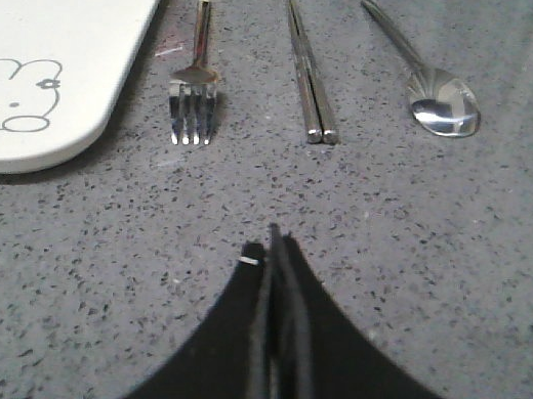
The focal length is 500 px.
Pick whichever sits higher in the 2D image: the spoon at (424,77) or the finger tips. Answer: In the 2D image, the spoon at (424,77) appears higher than the finger tips.
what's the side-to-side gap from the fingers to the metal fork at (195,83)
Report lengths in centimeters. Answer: That's 3.7 cm to the left.
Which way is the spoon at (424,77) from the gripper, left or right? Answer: Hmm, right.
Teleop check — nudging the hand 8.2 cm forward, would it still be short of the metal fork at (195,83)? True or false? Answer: true
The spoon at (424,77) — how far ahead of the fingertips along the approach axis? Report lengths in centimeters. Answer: About 19.1 cm along the axis.
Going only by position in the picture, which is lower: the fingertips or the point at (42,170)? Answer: The fingertips are lower in the picture.
